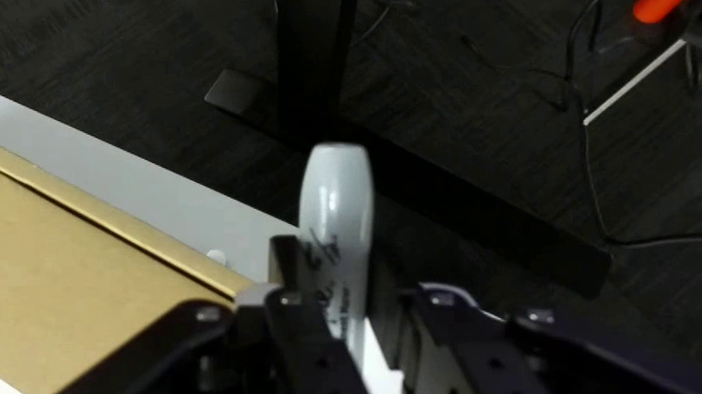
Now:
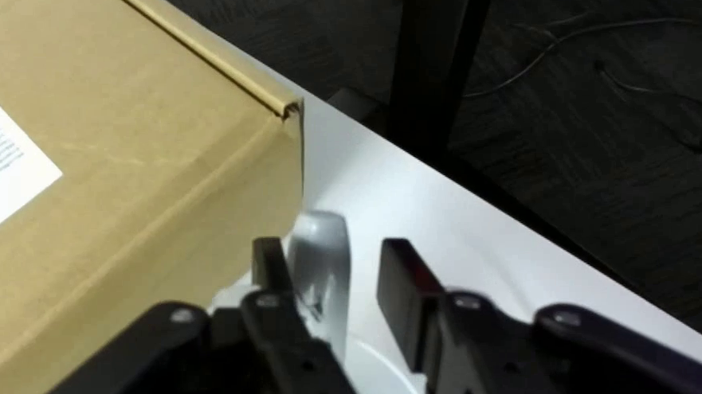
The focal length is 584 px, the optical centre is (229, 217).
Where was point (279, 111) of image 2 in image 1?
hidden
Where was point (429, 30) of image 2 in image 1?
[306, 27]
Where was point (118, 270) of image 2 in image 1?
out of view
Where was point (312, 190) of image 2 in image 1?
hidden
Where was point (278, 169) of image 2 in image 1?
hidden
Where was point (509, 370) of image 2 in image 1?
on the gripper
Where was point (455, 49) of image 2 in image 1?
[334, 42]
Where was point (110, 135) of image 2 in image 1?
hidden
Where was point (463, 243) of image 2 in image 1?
hidden
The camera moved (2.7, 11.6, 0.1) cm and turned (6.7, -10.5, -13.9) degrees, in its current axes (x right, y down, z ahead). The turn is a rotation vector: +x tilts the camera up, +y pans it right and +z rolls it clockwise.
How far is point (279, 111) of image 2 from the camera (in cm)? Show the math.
Match in image 1: hidden, so can't triangulate
Estimated depth ≈ 22.0 cm
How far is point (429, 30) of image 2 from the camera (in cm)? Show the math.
Match in image 1: (306, 27)
Lens distortion: small
Without the rotation = (306, 27) rotated by (-6.7, 10.5, 13.9) degrees = (451, 130)
Shift in y = 130 − 30 = 100 px
Pixels from centre = 130 − 217 = -87 px
Depth = (focal length × move down − pixels from centre × move ahead) / shift = (584 × 11.6 − (-87) × 0.1) / 100 = (6774.4 − (-8.7)) / 100 = 6783.1 / 100 = 67.8 cm
